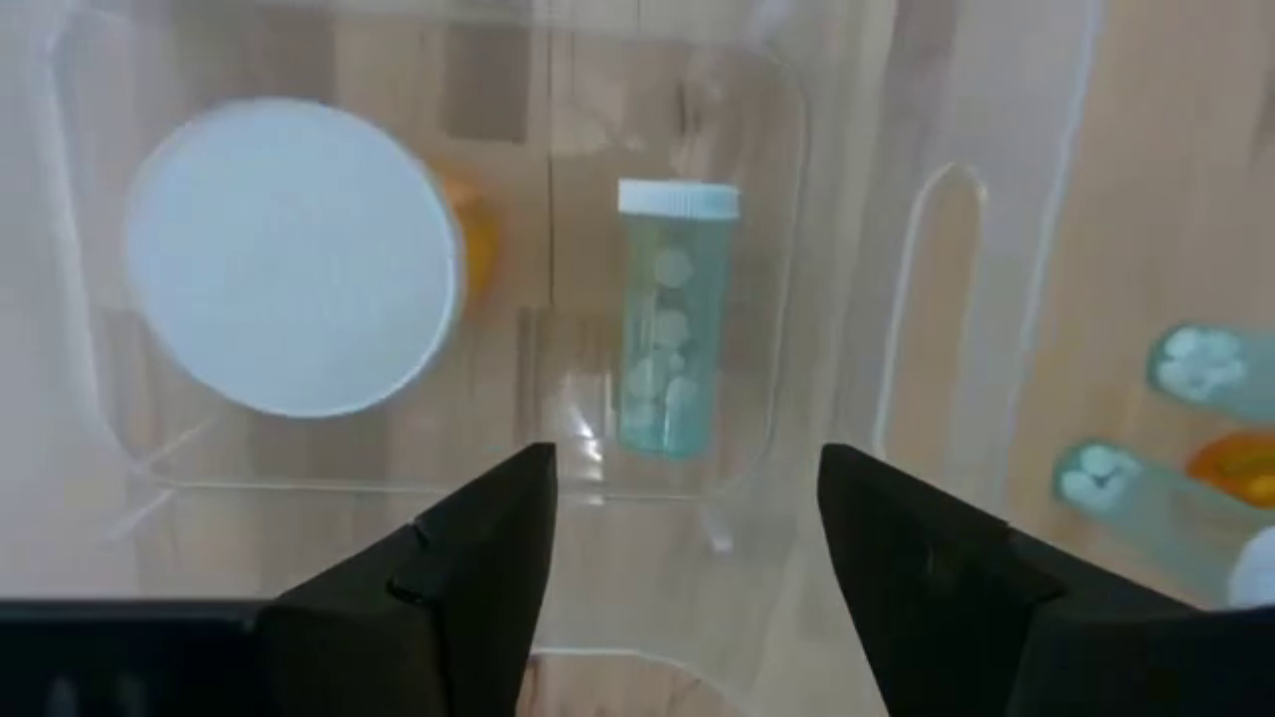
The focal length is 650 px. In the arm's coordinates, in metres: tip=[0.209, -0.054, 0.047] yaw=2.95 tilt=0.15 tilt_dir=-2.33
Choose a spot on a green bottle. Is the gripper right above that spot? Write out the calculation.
Green bottle: pixel (666, 315)
Where the gripper would land: (658, 375)
Offset right in the picture ≈ 0.002 m
Offset up in the picture ≈ 0.017 m
Picture right, in the arm's axes = (cos(yaw), sin(yaw)) = (cos(2.95), sin(2.95)) = (-0.982, 0.190)
Picture up, in the arm's axes = (-sin(yaw), cos(yaw)) = (-0.190, -0.982)
Move = offset right × picture right + offset up × picture up = 0.002 × (-0.982, 0.190) + 0.017 × (-0.190, -0.982) = (-0.005, -0.016) m
Goal = tip + move = (0.209, -0.054) + (-0.005, -0.016) = (0.204, -0.070) m
Distance to move = √((-0.005)² + (-0.016)²) = 0.017 m
Lined up (within 0.02 m)? 0.017 < 0.02, so yes
